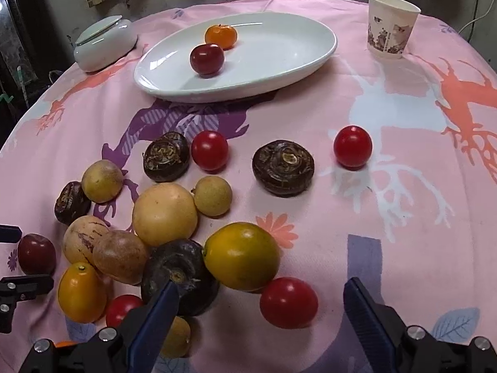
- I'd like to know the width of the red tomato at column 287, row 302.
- 3.1 centimetres
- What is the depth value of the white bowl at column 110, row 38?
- 32.6 centimetres
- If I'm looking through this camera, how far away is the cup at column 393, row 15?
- 20.6 centimetres
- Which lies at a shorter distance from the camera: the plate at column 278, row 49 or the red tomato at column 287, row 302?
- the red tomato
